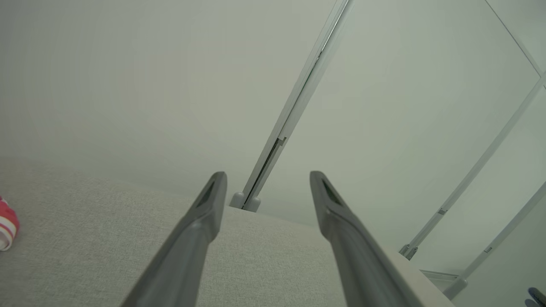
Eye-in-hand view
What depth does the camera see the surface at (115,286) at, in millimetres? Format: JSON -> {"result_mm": 216}
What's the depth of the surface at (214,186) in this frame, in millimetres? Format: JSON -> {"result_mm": 90}
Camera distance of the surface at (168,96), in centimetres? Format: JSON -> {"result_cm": 61.2}
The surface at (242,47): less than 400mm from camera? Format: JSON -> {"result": false}
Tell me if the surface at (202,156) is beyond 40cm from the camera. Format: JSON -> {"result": true}
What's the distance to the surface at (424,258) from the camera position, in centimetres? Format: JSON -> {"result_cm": 123.2}
